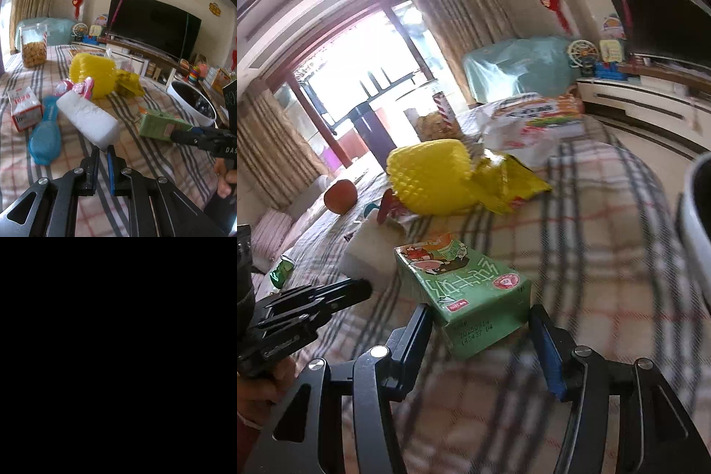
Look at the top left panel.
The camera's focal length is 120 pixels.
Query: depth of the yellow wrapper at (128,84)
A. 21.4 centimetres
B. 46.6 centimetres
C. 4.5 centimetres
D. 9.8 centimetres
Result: A.
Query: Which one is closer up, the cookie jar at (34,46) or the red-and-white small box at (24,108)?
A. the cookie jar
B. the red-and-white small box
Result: B.
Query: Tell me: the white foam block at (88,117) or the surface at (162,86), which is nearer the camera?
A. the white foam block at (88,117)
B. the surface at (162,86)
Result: A.
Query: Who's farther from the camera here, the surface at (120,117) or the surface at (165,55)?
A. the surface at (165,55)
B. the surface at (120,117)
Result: A.
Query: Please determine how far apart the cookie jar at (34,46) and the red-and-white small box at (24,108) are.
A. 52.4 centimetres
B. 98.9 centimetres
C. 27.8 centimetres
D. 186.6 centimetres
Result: C.
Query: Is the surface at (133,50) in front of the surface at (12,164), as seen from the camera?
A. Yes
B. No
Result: B.
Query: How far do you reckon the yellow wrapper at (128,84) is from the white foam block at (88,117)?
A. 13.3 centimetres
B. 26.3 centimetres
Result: A.
